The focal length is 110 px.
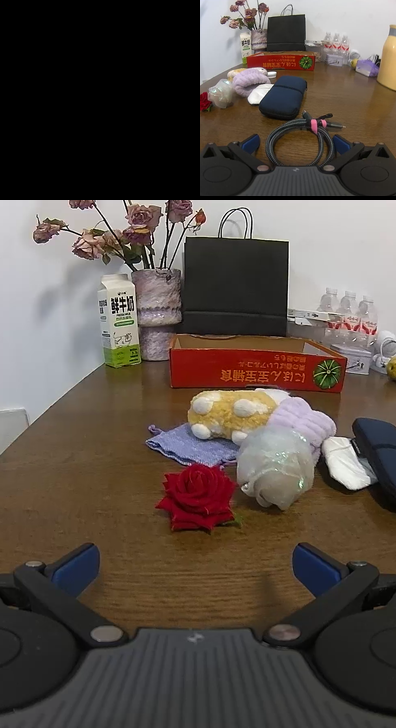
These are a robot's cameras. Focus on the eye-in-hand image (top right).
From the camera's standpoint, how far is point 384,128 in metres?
0.17

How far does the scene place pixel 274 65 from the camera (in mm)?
498

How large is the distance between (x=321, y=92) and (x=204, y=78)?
1.41m

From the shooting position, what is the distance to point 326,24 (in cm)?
66.2

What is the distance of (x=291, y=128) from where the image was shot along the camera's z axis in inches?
6.16

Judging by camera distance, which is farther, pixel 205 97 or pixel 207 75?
pixel 207 75

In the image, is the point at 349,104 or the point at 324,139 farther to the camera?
the point at 349,104

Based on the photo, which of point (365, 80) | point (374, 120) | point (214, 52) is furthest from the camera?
point (214, 52)

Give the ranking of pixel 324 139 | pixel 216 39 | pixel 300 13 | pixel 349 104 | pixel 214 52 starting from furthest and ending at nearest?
1. pixel 214 52
2. pixel 216 39
3. pixel 300 13
4. pixel 349 104
5. pixel 324 139

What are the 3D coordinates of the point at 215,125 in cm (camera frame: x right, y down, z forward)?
(-16.0, 5.0, 16.9)

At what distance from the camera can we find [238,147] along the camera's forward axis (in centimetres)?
7.2

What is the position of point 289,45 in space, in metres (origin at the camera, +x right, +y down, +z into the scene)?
(-0.055, -0.339, 0.670)

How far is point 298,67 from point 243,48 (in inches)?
18.00

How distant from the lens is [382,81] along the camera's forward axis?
41.0 centimetres

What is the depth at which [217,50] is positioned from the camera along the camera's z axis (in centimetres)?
82.9

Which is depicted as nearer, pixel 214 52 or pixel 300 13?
pixel 300 13

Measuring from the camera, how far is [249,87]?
261 mm

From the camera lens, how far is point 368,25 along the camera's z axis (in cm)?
59.2

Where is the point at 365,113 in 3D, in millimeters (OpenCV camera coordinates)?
(154, 33, 219)

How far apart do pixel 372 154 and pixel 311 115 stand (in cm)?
15.4

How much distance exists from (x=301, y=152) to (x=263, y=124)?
0.273 ft

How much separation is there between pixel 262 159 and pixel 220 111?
0.551ft

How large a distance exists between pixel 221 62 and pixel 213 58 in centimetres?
13.4
